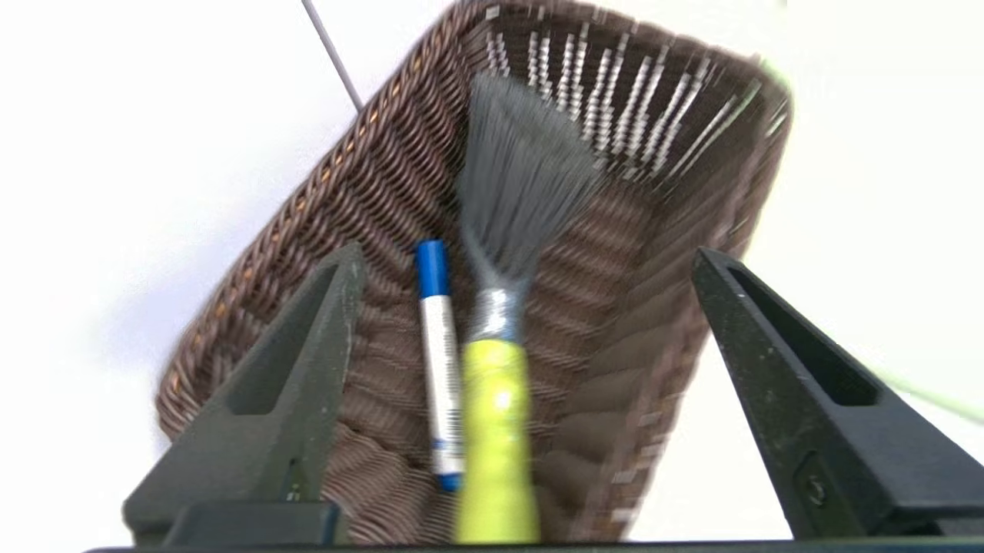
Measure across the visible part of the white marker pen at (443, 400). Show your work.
Real size: about 14.5 cm
Edge pixels: (430, 241), (451, 492)
Size in pixels = sqrt((451 - 430)^2 + (492 - 241)^2) = 252 px
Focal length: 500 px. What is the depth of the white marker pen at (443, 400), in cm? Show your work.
Distance from the camera = focal length * real size / size in pixels = 500 * 14.5 / 252 = 28.8 cm
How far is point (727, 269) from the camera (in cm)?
11.7
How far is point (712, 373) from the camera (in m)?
0.294
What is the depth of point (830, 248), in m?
0.313
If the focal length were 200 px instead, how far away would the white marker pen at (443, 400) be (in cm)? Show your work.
Distance from the camera = focal length * real size / size in pixels = 200 * 14.5 / 252 = 11.5 cm
